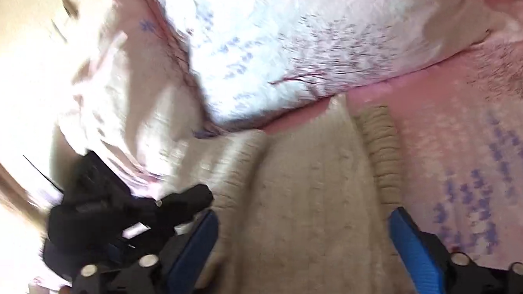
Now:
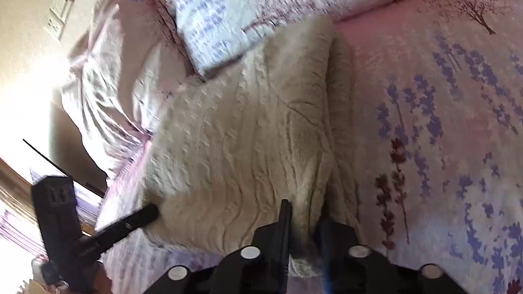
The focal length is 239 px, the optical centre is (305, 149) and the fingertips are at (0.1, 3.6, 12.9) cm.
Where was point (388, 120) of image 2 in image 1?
[445, 225]
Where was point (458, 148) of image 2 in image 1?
[511, 258]
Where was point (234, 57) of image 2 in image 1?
[259, 113]
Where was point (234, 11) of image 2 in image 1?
[263, 61]
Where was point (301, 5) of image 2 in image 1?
[342, 64]
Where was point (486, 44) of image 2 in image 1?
out of view
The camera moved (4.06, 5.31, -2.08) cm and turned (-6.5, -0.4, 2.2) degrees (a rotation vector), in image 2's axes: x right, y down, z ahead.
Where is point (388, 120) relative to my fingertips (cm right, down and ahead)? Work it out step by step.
In image 1: (445, 225)
Lens distortion: too large to triangulate
Depth ≈ 16.3 cm
Right of the camera ≈ 5.9 cm
Down from the camera ≈ -2.1 cm
From the fingertips = (right, down, depth) - fingertips = (5.9, -2.1, 16.3) - (0.1, 3.6, 12.9) = (5.8, -5.7, 3.4) cm
Is that point where the fingertips would close? no
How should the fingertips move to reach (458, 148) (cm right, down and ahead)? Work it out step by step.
In image 1: (511, 258)
Lens distortion: too large to triangulate
Depth ≈ 12.3 cm
Right of the camera ≈ 9.3 cm
Down from the camera ≈ 0.0 cm
From the fingertips = (right, down, depth) - fingertips = (9.3, 0.0, 12.3) - (0.1, 3.6, 12.9) = (9.2, -3.6, -0.6) cm
Is that point where the fingertips would close? no
